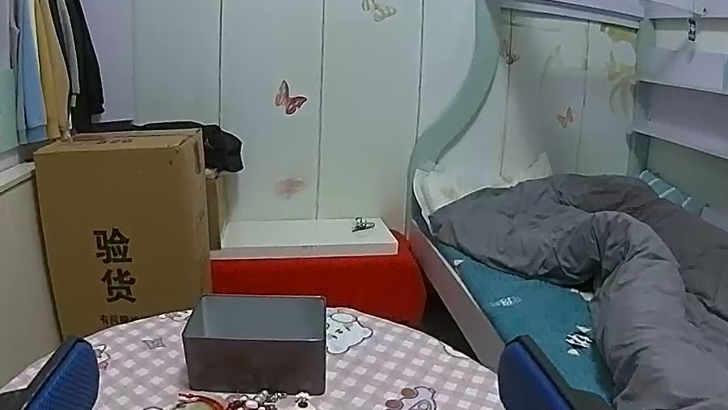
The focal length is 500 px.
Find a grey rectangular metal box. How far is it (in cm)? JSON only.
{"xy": [254, 343], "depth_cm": 46.9}
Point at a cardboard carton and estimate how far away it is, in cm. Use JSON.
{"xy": [125, 229], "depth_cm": 129.2}
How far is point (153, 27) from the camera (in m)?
1.815
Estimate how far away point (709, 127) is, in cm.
146.3
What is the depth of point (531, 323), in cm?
111.7
